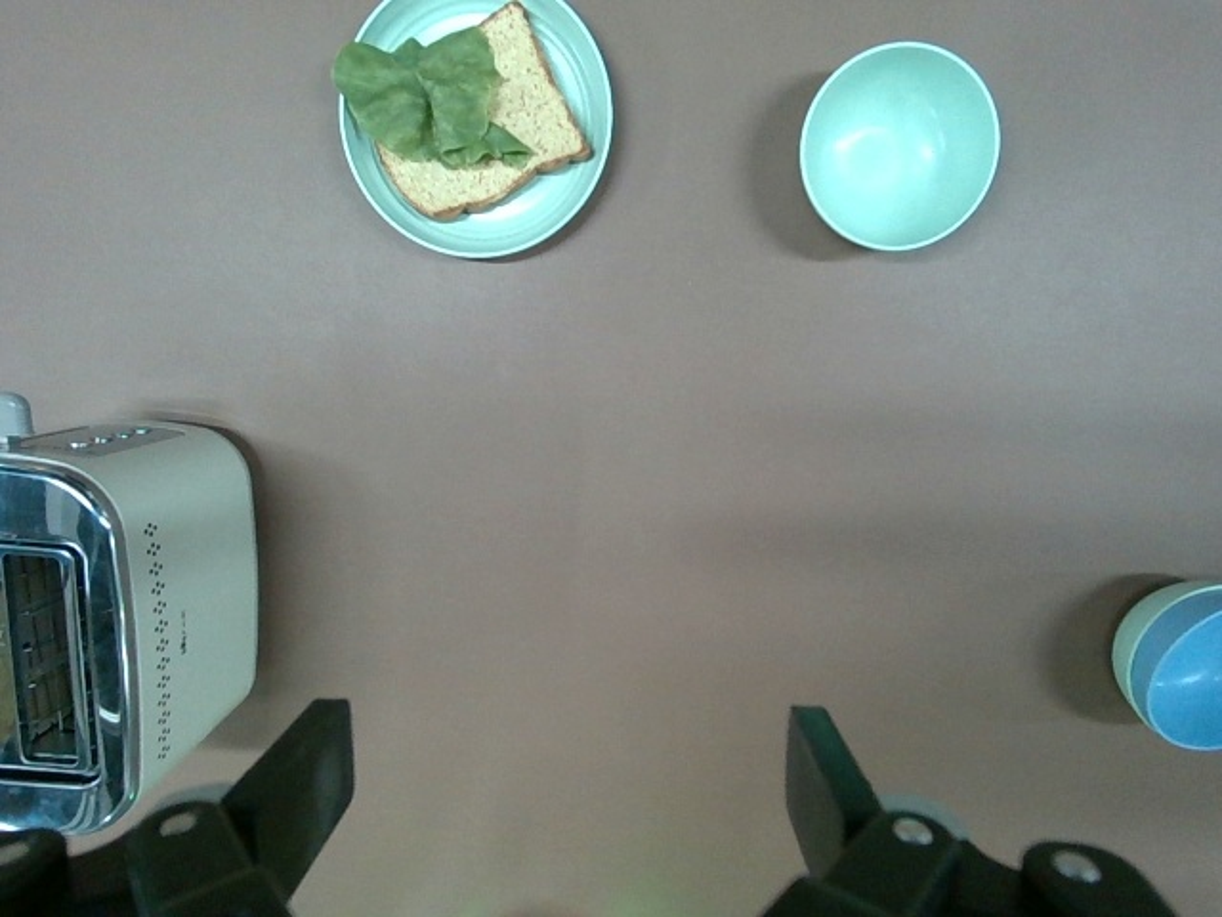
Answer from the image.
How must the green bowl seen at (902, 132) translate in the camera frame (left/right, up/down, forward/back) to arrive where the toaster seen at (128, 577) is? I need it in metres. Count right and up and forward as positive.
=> -0.509, -0.312, -0.083
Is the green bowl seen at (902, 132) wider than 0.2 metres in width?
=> no
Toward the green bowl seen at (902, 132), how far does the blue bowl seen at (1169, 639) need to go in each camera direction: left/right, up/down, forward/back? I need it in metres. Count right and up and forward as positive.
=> -0.198, +0.370, -0.003
